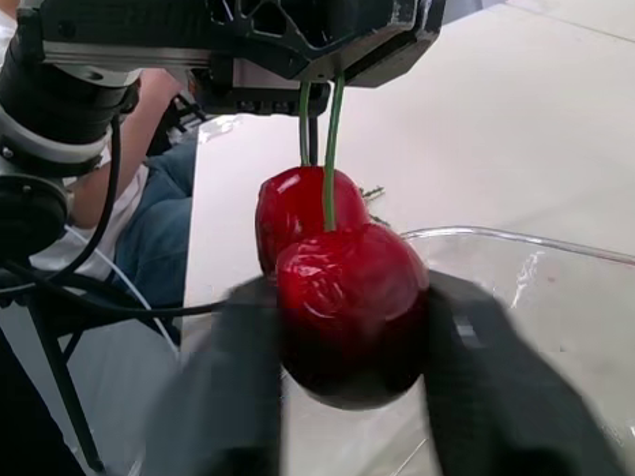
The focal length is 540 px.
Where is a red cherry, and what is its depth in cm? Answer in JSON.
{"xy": [350, 287], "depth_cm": 8.1}
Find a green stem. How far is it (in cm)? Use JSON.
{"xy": [339, 79], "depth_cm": 9.3}
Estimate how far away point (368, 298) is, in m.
0.080
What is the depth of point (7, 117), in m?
0.263
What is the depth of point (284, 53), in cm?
9.1
